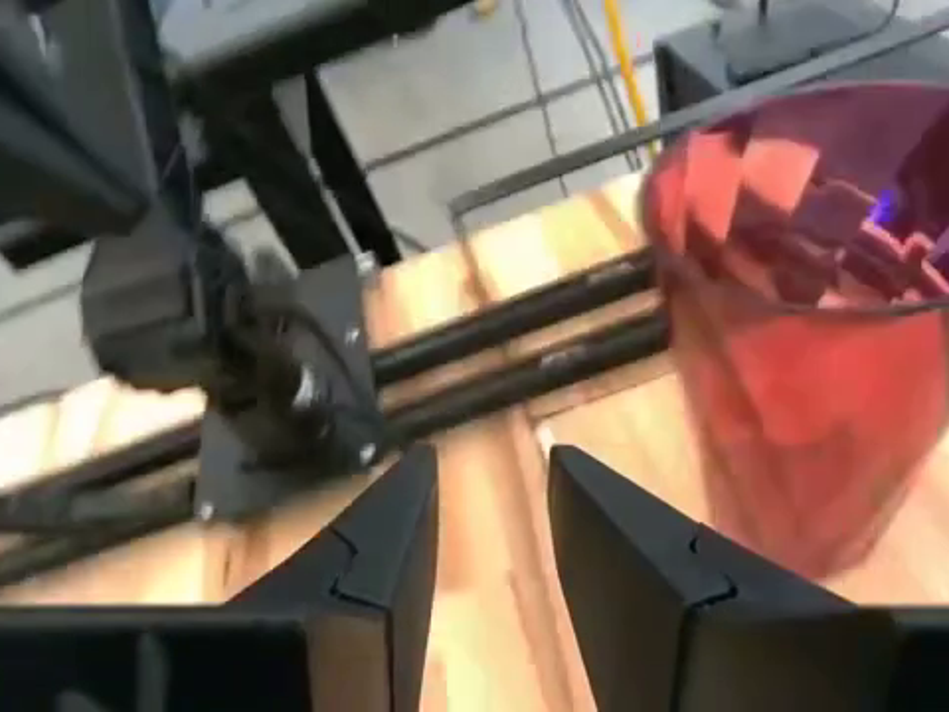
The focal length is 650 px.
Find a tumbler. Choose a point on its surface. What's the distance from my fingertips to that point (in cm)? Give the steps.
Where the fingertips would meet: pixel (504, 468), depth ≈ 10.9 cm
Tumbler: pixel (857, 210), depth ≈ 18.3 cm
Forward = object depth - fingertip depth = 18.3 - 10.9 = 7.4 cm
Right of the fingertips ≈ 10.8 cm
Down from the fingertips ≈ -6.1 cm
Straight-line distance = √(forward² + right² + down²) = √(7.4² + 10.8² + (-6.1)²) = 14.4 cm
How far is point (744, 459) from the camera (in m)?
0.203
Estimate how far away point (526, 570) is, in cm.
33.0
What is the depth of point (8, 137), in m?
0.143
